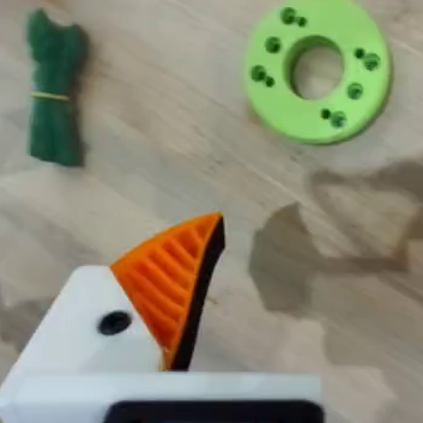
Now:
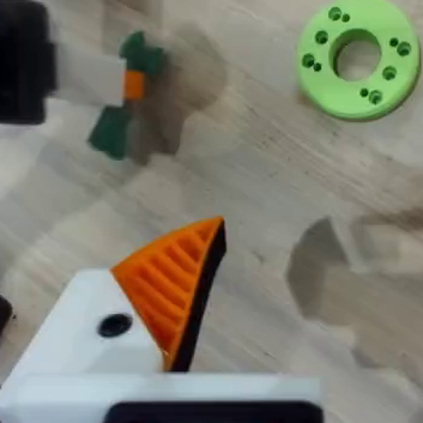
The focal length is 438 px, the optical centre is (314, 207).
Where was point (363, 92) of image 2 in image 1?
[325, 114]
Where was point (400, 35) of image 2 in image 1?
[367, 45]
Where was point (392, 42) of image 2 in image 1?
[357, 53]
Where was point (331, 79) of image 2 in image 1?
[286, 97]
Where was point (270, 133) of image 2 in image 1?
[216, 156]
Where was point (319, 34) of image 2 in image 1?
[270, 40]
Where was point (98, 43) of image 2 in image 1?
[9, 44]
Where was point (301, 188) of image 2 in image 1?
[254, 222]
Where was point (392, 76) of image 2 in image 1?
[358, 93]
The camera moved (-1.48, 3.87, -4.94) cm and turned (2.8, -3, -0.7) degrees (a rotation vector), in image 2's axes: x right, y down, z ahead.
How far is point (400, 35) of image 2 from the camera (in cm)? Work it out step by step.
Match in image 1: (367, 45)
Lens distortion: small
Corrected for the turn = (367, 45) rotated by (-2.8, 3, 0.7) degrees = (391, 69)
Disparity in y = 69 - 35 = 34 px
Pixels from centre = 69 - 207 = -138 px
Depth = (focal length * move down - pixels from centre * move ahead) / disparity = (438 * 3.87 - (-138) * (-4.94)) / 34 = (1695.06 - 681.72) / 34 = 1013.34 / 34 = 29.8 cm
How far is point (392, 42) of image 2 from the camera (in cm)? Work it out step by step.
Match in image 1: (357, 53)
Lens distortion: small
Corrected for the turn = (357, 53) rotated by (-2.8, 3, 0.7) degrees = (381, 76)
Disparity in y = 76 - 42 = 34 px
Pixels from centre = 76 - 207 = -131 px
Depth = (focal length * move down - pixels from centre * move ahead) / disparity = (438 * 3.87 - (-131) * (-4.94)) / 34 = (1695.06 - 647.14) / 34 = 1047.92 / 34 = 30.8 cm
